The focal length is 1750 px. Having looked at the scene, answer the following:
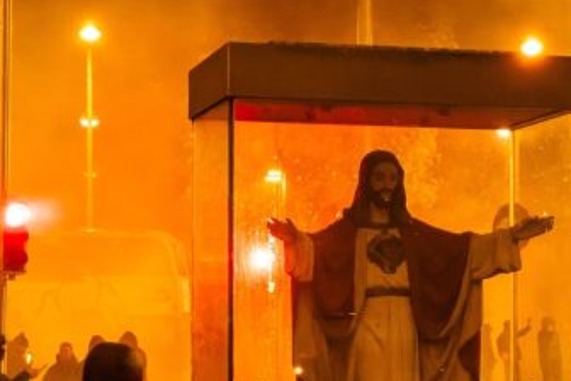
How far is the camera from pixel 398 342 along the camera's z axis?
608 centimetres

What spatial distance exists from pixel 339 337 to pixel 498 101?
1000 millimetres

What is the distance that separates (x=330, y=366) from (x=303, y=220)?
543 millimetres

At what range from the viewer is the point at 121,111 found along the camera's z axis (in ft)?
123

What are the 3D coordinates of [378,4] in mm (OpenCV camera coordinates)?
(1383, -2772, 26153)

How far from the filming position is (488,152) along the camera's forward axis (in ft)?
22.3

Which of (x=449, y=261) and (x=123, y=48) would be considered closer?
(x=449, y=261)

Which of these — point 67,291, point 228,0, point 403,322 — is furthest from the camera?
point 228,0

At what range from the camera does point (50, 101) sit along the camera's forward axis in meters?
38.0

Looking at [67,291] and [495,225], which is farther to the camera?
[67,291]

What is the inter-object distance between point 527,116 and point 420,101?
69 cm

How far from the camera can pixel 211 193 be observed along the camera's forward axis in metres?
6.39

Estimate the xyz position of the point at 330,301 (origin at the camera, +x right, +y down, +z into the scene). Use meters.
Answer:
(0.16, 0.39, 6.11)

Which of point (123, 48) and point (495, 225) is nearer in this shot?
point (495, 225)

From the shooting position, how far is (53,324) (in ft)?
68.8

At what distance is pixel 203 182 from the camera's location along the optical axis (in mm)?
6537

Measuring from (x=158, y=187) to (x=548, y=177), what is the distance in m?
32.5

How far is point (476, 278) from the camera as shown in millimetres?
6238

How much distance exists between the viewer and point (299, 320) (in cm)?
615

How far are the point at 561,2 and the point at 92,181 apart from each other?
1509cm

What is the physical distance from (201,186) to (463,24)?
63.1 ft

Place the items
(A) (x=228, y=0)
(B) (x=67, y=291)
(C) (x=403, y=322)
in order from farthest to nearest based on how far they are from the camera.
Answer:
(A) (x=228, y=0) > (B) (x=67, y=291) > (C) (x=403, y=322)

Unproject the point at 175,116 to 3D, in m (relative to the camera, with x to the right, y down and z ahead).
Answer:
(-2.32, -1.57, 37.44)
